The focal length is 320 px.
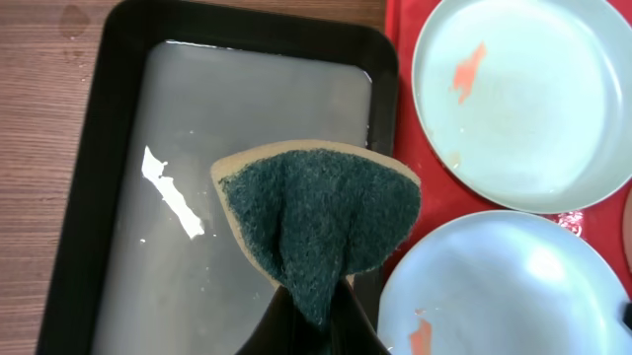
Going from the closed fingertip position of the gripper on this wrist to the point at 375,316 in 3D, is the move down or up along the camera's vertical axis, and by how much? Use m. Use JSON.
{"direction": "down", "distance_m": 0.052}

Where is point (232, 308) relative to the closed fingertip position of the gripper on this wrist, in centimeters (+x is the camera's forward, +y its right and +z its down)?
(12.5, -5.7, 5.6)

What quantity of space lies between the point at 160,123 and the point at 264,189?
189 mm

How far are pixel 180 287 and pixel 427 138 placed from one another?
0.667 ft

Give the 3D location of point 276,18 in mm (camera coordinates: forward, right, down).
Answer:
(208, -26, -104)

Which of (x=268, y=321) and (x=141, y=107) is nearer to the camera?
(x=268, y=321)

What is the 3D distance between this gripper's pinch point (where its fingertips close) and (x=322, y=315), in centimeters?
1.9

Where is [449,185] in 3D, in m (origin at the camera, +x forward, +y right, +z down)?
(0.239, 0.100, 0.006)

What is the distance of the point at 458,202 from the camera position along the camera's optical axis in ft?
0.781

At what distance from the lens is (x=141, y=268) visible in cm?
21.9

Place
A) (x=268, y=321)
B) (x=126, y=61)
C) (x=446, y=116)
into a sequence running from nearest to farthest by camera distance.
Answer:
(x=268, y=321)
(x=126, y=61)
(x=446, y=116)

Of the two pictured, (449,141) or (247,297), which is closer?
(247,297)

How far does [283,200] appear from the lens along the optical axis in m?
0.079

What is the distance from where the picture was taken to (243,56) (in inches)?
9.48

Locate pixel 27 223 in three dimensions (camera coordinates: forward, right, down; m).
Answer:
(0.219, -0.200, 0.031)

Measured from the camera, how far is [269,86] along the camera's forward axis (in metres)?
0.240

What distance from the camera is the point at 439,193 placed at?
0.238 metres

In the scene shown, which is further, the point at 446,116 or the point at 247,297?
the point at 446,116

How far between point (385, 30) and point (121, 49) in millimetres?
188

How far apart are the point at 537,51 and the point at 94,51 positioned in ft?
1.136

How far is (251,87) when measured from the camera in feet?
0.783

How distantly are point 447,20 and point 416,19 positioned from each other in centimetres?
2.4

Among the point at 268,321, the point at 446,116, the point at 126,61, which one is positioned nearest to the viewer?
the point at 268,321

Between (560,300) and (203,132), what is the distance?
0.942ft

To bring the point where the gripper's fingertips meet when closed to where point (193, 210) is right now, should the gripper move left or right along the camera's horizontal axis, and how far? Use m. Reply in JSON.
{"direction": "left", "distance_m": 0.086}

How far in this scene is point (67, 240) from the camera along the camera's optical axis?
0.183 m

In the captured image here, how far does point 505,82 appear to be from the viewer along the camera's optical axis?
0.824 feet
